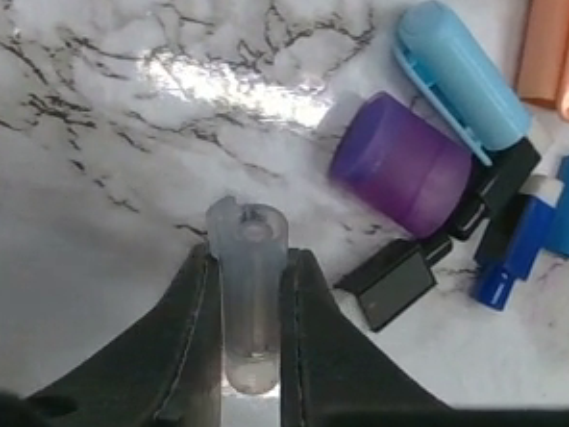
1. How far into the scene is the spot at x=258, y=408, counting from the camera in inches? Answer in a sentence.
The spot at x=258, y=408 has a depth from the camera of 7.6 inches.
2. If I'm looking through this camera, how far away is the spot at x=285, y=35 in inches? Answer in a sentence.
The camera sees the spot at x=285, y=35 at a depth of 7.2 inches.
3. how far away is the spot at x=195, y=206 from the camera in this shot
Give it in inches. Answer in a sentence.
The distance from the camera to the spot at x=195, y=206 is 7.0 inches.
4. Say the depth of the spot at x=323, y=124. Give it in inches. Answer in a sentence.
Measured from the camera, the spot at x=323, y=124 is 7.5 inches away.
